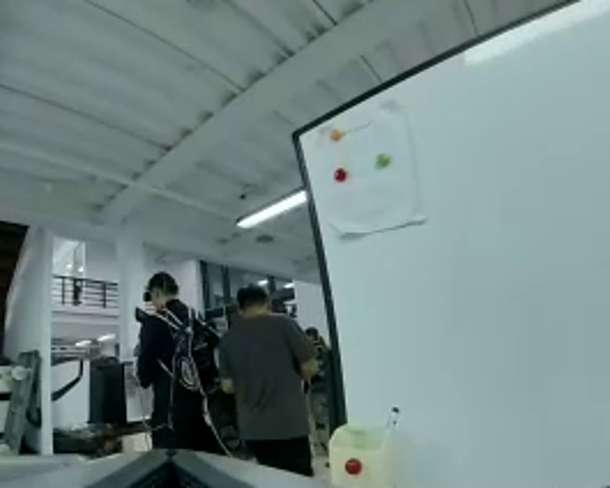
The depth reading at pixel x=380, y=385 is 2.2 ft.
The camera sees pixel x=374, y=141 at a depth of 2.6 ft.
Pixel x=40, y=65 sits 4.9 ft from the camera.
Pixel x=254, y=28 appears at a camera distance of 5.9 ft.
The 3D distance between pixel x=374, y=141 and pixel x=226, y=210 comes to 9.9 ft.
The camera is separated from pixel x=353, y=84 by 7.8 ft.
